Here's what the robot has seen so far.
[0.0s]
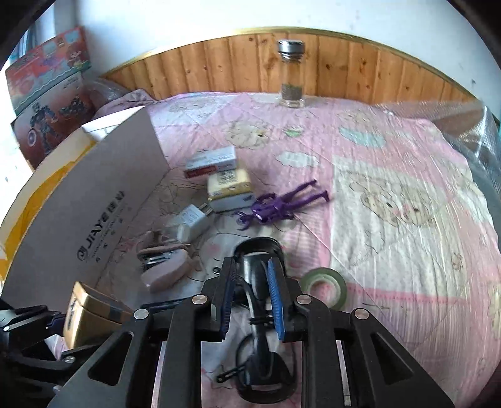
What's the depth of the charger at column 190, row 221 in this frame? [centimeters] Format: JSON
{"estimate_cm": 20.5}
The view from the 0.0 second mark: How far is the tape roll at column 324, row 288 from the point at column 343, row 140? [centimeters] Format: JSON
{"estimate_cm": 29.1}
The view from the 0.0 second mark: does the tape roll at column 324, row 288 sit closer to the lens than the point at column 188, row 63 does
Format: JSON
{"estimate": true}
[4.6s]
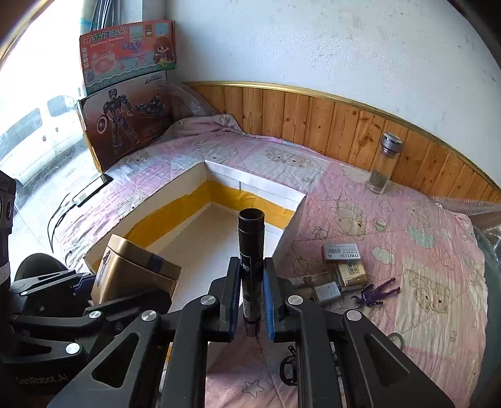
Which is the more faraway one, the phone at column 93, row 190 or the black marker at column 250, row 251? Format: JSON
{"estimate": "phone"}
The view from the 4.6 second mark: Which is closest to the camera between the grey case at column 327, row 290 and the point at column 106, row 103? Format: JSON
{"estimate": "grey case at column 327, row 290"}
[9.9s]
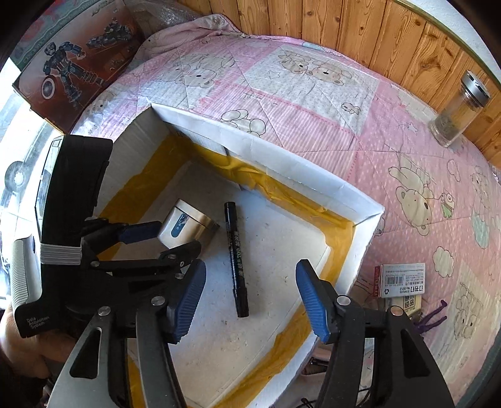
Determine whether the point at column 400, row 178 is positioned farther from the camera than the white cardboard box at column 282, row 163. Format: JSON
{"estimate": true}
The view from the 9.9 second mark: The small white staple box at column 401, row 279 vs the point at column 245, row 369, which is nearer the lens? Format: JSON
{"estimate": "small white staple box at column 401, row 279"}
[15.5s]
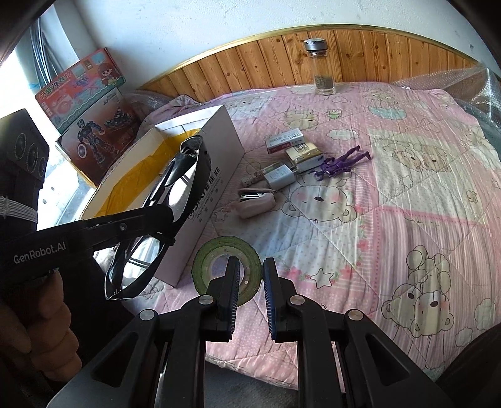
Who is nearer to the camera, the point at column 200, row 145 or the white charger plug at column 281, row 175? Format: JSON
{"estimate": "point at column 200, row 145"}
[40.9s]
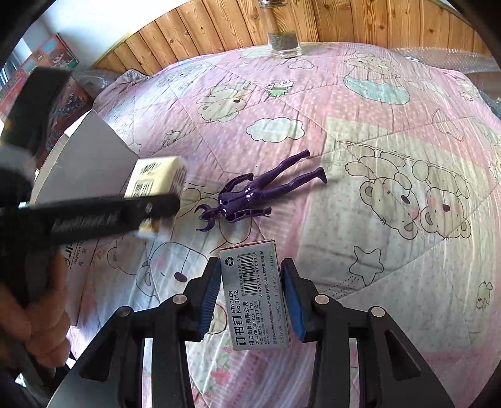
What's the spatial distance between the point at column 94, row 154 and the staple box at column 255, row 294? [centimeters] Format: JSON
{"estimate_cm": 26.4}
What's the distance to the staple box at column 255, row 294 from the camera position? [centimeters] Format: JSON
{"estimate_cm": 10.8}
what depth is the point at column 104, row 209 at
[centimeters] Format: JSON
{"estimate_cm": 7.2}
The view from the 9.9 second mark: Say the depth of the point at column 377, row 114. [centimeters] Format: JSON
{"estimate_cm": 25.9}
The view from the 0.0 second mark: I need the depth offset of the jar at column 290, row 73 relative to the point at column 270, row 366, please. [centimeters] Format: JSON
{"estimate_cm": 27.7}
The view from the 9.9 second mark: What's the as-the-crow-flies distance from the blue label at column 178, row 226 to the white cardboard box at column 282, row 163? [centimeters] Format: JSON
{"estimate_cm": 12.6}
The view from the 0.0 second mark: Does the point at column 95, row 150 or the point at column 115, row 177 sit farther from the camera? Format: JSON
{"estimate": "point at column 115, row 177"}
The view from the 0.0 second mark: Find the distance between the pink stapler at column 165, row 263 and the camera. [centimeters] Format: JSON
{"estimate_cm": 17.2}
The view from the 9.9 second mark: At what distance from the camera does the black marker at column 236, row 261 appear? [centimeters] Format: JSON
{"estimate_cm": 20.7}
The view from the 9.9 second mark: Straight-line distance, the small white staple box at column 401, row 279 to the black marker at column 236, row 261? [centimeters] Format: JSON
{"estimate_cm": 19.0}
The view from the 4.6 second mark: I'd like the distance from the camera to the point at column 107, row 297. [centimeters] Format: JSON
{"estimate_cm": 7.9}
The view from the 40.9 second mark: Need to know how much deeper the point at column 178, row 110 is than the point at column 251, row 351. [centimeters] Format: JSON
{"estimate_cm": 18.1}
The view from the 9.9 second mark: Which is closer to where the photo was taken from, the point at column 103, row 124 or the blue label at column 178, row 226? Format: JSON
{"estimate": "blue label at column 178, row 226"}
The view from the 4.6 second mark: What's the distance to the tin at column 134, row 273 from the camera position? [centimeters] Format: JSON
{"estimate_cm": 9.2}
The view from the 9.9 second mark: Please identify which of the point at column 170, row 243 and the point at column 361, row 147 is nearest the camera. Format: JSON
{"estimate": "point at column 170, row 243"}
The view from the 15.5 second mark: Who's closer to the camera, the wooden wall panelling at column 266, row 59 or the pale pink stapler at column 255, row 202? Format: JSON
{"estimate": "pale pink stapler"}
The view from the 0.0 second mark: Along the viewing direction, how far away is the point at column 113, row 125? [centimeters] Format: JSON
{"estimate_cm": 25.4}
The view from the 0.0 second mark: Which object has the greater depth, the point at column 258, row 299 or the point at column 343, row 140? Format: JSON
{"estimate": "point at column 343, row 140"}
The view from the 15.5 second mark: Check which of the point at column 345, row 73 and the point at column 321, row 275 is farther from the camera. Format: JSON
{"estimate": "point at column 345, row 73"}
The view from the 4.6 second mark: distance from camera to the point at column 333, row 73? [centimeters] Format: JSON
{"estimate_cm": 46.8}
